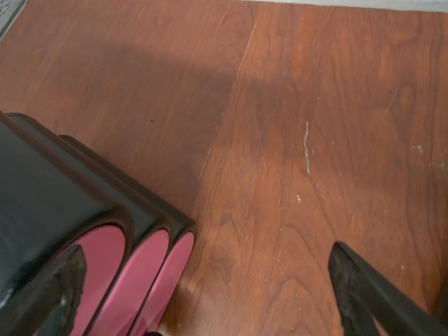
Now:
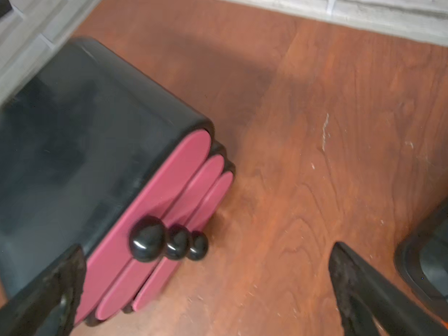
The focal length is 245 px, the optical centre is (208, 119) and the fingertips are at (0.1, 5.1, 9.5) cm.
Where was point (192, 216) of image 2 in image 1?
[134, 326]
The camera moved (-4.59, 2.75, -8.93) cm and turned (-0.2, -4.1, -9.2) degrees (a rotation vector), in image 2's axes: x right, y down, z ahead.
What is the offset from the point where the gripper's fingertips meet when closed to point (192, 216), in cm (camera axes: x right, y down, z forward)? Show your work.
In image 1: (134, 326)
Lens distortion: small
Corrected for the turn = (134, 326) rotated by (0.2, 4.1, 9.2) degrees = (122, 307)
Disparity in y = 307 - 216 = 91 px
Pixels from centre = 307 - 119 = 188 px
Depth = (focal length * move down - pixels from centre * move ahead) / disparity = (245 * 2.75 - 188 * (-8.93)) / 91 = (673.75 - (-1678.84)) / 91 = 2352.59 / 91 = 25.9 cm
Right of the camera: about -1.7 cm
Down from the camera: about 9.6 cm
Offset = (right, down, depth) - fingertips = (-1.7, 9.6, 25.9) - (0.1, 5.1, 9.5) = (-1.8, 4.5, 16.4) cm
Would the fingertips close on that exact spot? no
